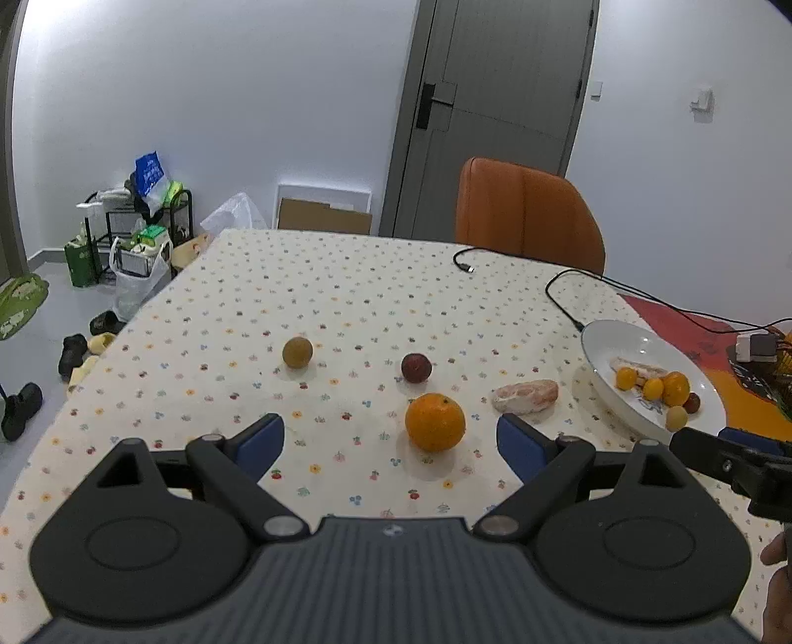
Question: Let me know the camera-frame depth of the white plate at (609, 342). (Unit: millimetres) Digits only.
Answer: 390

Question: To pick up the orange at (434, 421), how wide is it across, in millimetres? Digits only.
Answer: 42

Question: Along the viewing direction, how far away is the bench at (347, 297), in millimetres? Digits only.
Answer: 419

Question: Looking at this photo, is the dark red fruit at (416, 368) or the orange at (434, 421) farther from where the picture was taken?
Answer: dark red fruit

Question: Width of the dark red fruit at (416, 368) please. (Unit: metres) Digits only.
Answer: 0.026

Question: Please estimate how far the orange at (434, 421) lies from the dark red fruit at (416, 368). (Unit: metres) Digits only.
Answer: 0.074

